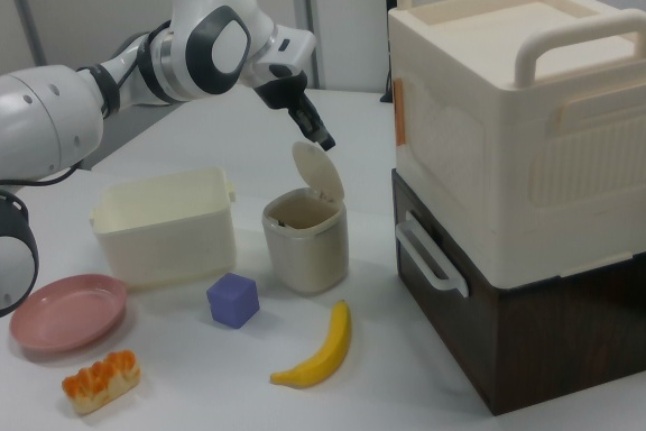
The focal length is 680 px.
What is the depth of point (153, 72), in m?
0.871
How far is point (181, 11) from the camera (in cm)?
84.7
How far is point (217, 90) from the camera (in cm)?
86.3
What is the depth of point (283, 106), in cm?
99.2
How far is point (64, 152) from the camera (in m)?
0.689
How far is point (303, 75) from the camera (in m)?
0.992
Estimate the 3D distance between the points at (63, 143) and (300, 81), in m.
0.406
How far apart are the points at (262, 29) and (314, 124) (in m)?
0.157
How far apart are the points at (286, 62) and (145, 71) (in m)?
0.185
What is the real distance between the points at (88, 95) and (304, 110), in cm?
37.4
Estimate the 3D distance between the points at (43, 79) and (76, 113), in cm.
4.6
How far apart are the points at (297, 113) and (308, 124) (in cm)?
2.3
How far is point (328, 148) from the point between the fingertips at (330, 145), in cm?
1.5
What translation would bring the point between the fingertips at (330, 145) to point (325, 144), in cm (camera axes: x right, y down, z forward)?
-0.8, 0.1, -2.1
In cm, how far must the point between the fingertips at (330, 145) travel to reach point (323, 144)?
2.5
